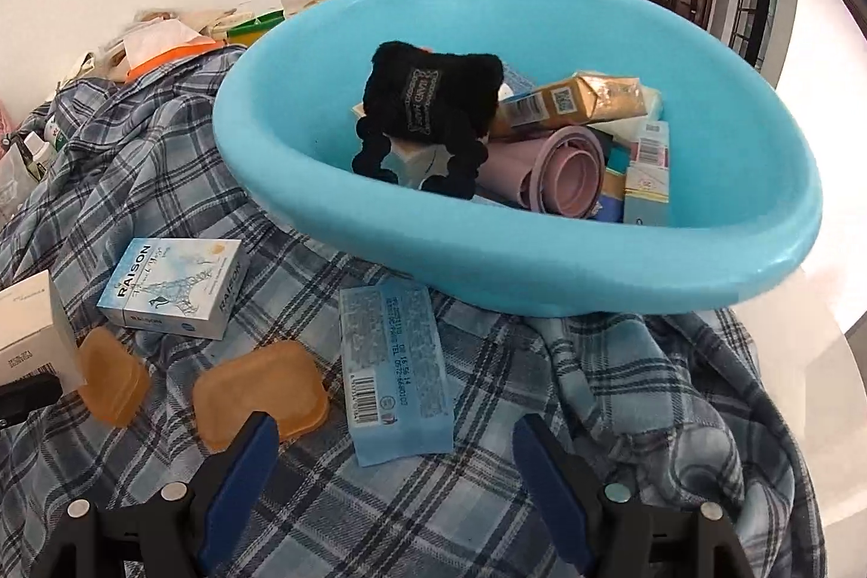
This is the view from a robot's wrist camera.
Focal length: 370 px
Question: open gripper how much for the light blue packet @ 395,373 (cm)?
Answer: 4.3 cm

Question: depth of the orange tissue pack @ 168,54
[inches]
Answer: 11.9 in

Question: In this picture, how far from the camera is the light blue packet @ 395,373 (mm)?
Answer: 148 mm

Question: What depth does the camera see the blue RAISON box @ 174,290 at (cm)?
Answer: 17.6 cm

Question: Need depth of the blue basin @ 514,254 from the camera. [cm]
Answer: 6.7 cm

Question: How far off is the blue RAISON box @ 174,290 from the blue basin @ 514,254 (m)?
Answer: 0.180 m

